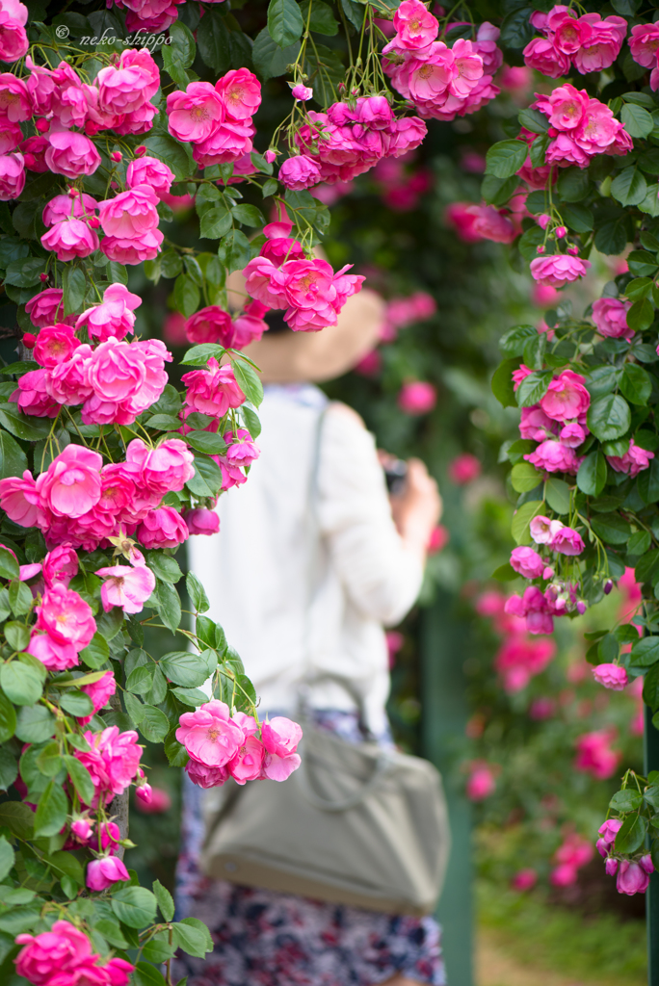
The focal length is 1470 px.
In camera coordinates, the beige shoulder bag has a depth of 2.16 metres.
A string stretched from the white jacket located at (310,559) to the rose cluster located at (92,369) would measure 0.90 metres.
Comparing how far the rose cluster located at (92,369) and the white jacket are from the camera, the farther is the white jacket.
The nearer to the camera, of pixel (216,360) and the straw hat, is pixel (216,360).
The z-distance from the camera to pixel (53,732) is 1.43 metres.
